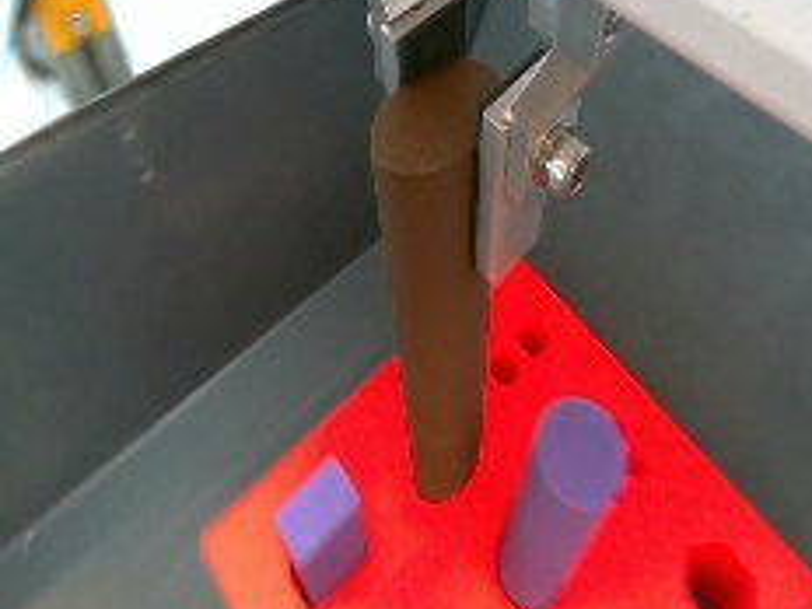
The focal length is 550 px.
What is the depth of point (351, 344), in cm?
38.9
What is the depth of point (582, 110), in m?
0.37
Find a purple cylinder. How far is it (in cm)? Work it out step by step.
Pixel: (575, 467)
Opposite edges: (521, 494), (601, 519)
Apparent size = √((601 − 521)² + (519 − 494)²) = 84 px
Real size ≈ 3.1 cm
Depth = focal length × real size / apparent size = 550 × 3.1 / 84 = 20.3 cm
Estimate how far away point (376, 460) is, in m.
0.30
